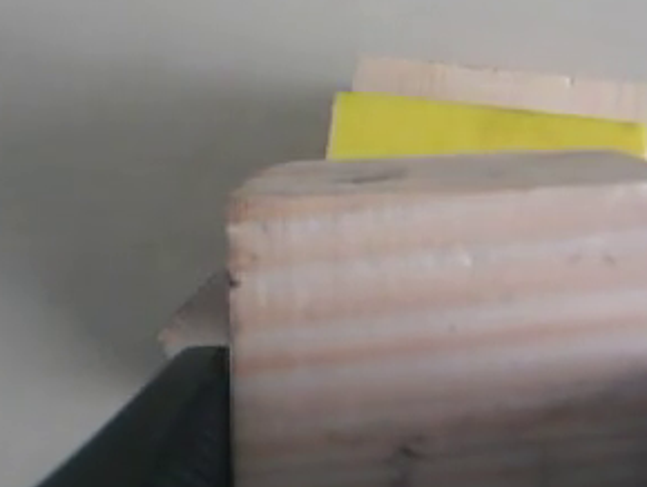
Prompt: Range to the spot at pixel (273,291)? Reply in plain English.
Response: I'd say 10.9 cm.

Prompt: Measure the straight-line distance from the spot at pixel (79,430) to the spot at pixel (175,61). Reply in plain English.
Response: About 12.4 cm apart.

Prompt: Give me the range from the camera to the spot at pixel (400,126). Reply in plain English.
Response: About 20.7 cm from the camera.

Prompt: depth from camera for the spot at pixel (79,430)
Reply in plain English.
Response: About 38.3 cm.

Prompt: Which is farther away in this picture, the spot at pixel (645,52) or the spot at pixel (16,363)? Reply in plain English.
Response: The spot at pixel (16,363) is the farther one.

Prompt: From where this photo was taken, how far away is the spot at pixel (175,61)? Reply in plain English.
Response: I'd estimate 37.3 cm.

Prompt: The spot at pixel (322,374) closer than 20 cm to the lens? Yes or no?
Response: yes

